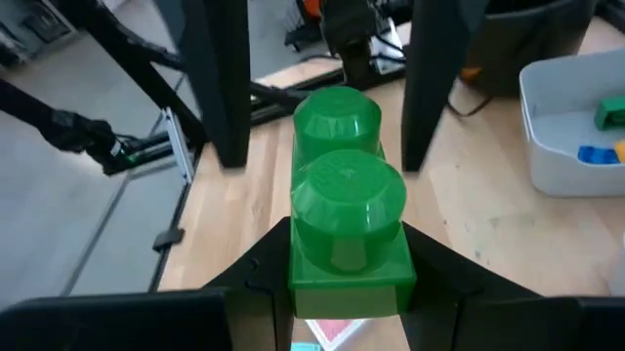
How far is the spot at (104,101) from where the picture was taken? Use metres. approximately 3.418 m
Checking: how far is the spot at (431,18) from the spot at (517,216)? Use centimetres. approximately 33.5 cm
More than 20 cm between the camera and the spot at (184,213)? yes
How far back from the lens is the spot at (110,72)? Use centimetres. approximately 392.8 cm
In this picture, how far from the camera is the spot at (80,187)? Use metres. approximately 2.609 m
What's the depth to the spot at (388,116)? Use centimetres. approximately 51.1 cm
